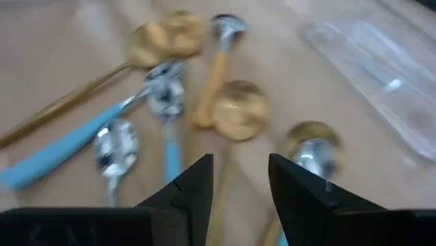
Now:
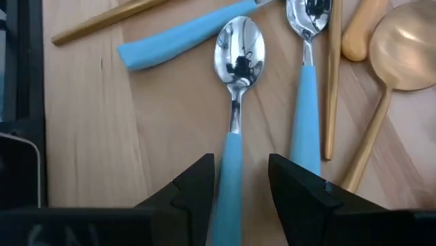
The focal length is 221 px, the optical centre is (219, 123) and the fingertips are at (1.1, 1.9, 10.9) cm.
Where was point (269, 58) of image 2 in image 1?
[143, 142]
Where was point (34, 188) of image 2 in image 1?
out of view
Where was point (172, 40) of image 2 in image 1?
[50, 154]
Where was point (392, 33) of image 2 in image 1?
[222, 106]
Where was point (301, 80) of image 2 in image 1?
[166, 151]
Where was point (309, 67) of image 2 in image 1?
[172, 141]
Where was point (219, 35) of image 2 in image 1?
[94, 138]
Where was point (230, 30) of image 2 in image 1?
[102, 133]
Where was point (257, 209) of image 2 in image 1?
out of view
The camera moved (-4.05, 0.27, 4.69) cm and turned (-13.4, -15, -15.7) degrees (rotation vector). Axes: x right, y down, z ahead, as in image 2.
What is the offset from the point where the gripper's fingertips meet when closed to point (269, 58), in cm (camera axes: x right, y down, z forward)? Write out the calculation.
Same point in image 1: (143, 142)
Lens distortion: small
With the camera's turn undone = (143, 142) rotated by (13.4, 15, 15.7) degrees = (207, 78)
Disparity in x = 207 - 269 = -62 px
Pixels from centre = 207 - 219 = -12 px
Depth = (focal length × move right - pixels from centre × move ahead) / disparity = (221 × (-4.05) - (-12) × 4.69) / (-62) = (-895.05 - (-56.28)) / (-62) = -838.77 / (-62) = 13.5 cm
Right of the camera = (x - centre x) × depth / focal length = (269 - 219) × 13.5 / 221 = 3.1 cm
Down from the camera = (y - centre y) × depth / focal length = (58 - 123) × 13.5 / 221 = -4.0 cm
From the fingertips = (right, down, depth) - fingertips = (3.1, -4.0, 13.5) - (1.1, 1.9, 10.9) = (2.0, -5.9, 2.6) cm
Would the fingertips close on that exact spot? no
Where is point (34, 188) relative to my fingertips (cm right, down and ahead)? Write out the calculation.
Same point in image 1: out of view, so can't triangulate
Depth by eye ≈ 9.4 cm
Right of the camera = (x - centre x) × depth / focal length = (34 - 219) × 9.4 / 221 = -7.9 cm
Down from the camera = (y - centre y) × depth / focal length = (188 - 123) × 9.4 / 221 = 2.8 cm
From the fingertips = (right, down, depth) - fingertips = (-7.9, 2.8, 9.4) - (1.1, 1.9, 10.9) = (-9.0, 0.9, -1.5) cm
Would the fingertips close on that exact spot? no
